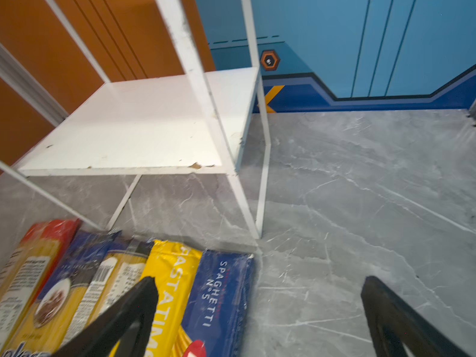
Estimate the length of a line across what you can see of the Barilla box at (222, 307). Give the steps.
Actual span ≈ 7.1 cm
Edge pixels: (188, 301), (245, 312)
Apparent span = √((245 − 188)² + (312 − 301)²) = 58 px
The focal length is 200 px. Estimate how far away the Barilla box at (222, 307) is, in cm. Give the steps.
Distance = focal length × actual span ÷ apparent span = 200 × 7.1 ÷ 58 = 24.5 cm
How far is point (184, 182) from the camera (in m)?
0.419
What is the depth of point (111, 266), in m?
0.295
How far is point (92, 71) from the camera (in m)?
0.561
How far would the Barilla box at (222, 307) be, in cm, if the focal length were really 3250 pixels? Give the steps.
Distance = focal length × actual span ÷ apparent span = 3250 × 7.1 ÷ 58 = 397.8 cm
